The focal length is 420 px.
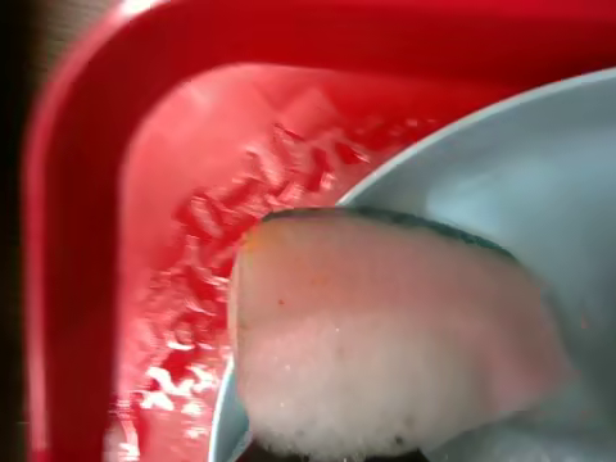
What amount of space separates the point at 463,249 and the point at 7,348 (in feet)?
0.443

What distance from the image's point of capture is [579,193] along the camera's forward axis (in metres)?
0.087

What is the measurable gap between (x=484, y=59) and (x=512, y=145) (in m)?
0.020

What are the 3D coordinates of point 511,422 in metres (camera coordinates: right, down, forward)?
(0.050, 0.048, 0.099)

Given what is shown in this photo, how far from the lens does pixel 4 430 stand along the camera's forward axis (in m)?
0.136

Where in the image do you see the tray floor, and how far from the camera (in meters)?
(193,295), 0.113 meters

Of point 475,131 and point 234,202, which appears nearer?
point 475,131

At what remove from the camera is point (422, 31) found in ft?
0.276

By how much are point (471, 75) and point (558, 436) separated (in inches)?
3.55

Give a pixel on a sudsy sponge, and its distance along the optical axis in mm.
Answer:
(399, 335), 75 mm

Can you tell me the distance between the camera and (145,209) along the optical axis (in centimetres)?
11.2

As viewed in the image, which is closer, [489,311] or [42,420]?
[489,311]

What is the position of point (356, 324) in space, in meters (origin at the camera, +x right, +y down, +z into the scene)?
(0.009, 0.017, 0.074)

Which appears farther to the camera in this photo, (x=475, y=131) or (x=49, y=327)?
(x=49, y=327)

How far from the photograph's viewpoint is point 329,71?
9.7 cm

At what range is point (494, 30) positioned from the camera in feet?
0.261

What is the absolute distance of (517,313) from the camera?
0.288ft

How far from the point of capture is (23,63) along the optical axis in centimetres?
11.5

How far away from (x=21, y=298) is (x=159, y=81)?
0.078m
